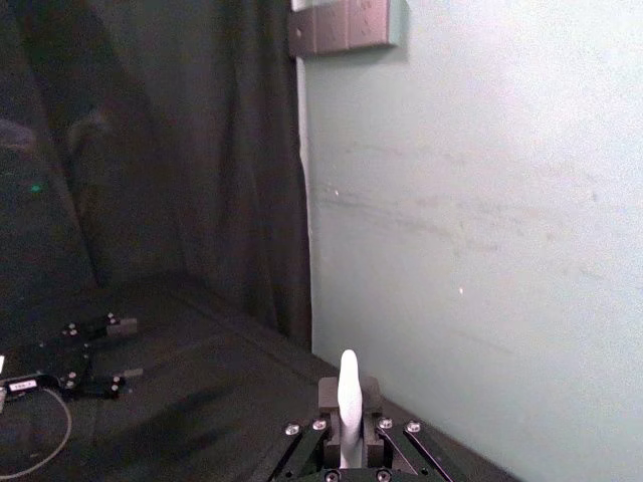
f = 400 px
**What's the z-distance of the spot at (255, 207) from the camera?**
94.8 cm

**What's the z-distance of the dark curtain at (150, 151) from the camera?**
82.6 cm

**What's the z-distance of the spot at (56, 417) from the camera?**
50.3 cm

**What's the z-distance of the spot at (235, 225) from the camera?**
95.2 cm

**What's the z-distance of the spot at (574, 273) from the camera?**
59.9 cm

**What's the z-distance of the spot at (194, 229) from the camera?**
92.5 cm

